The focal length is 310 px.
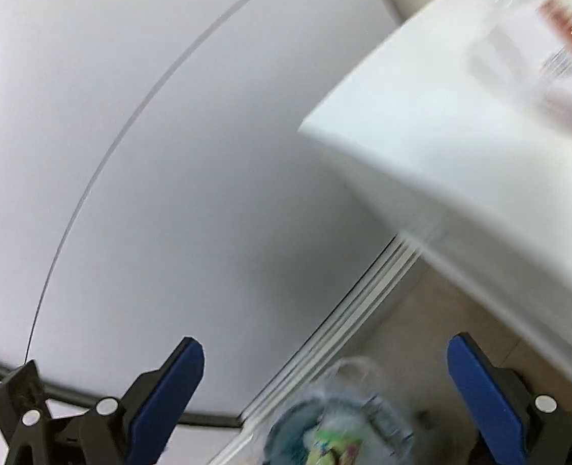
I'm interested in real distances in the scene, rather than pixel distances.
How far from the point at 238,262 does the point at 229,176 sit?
0.510 feet

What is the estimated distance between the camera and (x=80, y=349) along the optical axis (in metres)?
0.45

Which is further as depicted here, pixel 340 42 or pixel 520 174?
pixel 340 42

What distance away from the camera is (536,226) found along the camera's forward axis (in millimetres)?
120

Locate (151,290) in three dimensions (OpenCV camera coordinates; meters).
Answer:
(-0.223, 0.090, 0.472)

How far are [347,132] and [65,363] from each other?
594mm

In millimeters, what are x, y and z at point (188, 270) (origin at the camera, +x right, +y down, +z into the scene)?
(-160, 58, 488)

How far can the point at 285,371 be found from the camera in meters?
0.74

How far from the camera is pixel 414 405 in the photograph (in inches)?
21.90

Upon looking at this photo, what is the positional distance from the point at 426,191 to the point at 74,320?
0.53 meters

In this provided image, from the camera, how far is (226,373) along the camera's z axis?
64.8cm

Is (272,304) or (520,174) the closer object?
(520,174)

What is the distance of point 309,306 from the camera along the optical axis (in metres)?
0.67

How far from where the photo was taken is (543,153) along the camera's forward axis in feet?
0.42

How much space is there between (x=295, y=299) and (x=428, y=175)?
0.49 meters

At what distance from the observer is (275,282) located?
1.929 ft

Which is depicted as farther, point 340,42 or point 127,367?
point 127,367
